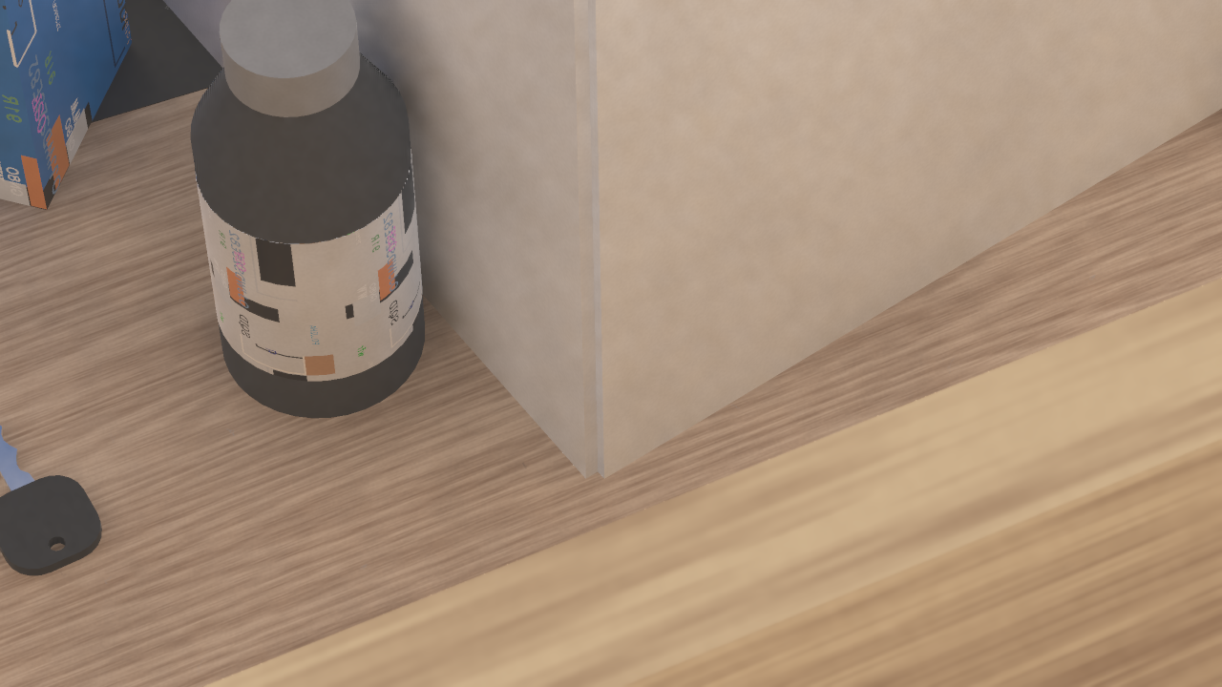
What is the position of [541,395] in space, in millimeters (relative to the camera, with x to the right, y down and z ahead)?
(-16, 12, 896)

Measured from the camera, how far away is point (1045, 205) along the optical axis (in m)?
0.943

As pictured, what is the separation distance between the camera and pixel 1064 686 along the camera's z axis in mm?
465

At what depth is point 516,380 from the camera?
2.973ft

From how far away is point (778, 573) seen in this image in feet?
1.394

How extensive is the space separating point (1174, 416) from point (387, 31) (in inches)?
17.65

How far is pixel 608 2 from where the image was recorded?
2.521ft

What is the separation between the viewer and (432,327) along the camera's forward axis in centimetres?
92.6

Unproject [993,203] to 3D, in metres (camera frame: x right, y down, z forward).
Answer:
(0.093, -0.034, 0.925)

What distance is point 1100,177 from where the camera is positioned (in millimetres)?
951

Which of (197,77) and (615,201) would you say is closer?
(615,201)

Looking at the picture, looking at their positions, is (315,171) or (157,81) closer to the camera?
(315,171)

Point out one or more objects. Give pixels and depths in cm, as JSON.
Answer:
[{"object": "bottle", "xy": [308, 211], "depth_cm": 84.8}]

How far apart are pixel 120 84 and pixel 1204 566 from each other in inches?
22.04

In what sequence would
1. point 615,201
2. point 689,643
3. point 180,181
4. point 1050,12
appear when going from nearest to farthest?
point 689,643 < point 615,201 < point 1050,12 < point 180,181

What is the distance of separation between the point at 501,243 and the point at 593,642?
45.3 cm

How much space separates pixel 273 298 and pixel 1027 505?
46.2cm

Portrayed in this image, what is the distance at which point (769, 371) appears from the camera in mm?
913
